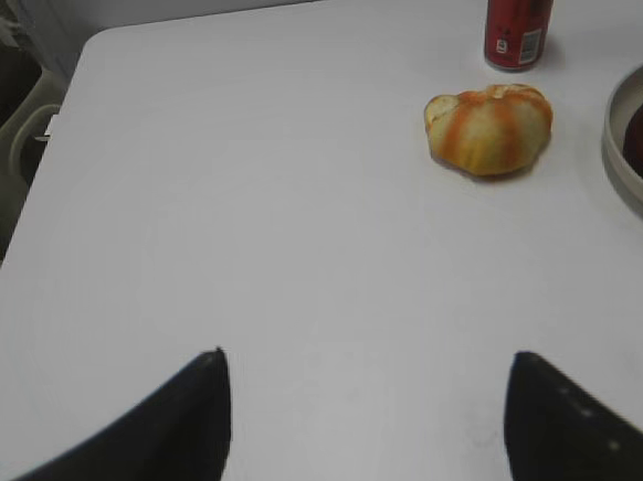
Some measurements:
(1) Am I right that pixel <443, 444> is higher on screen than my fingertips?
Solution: No
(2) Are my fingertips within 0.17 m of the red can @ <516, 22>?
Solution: No
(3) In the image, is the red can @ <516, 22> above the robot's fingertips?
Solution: Yes
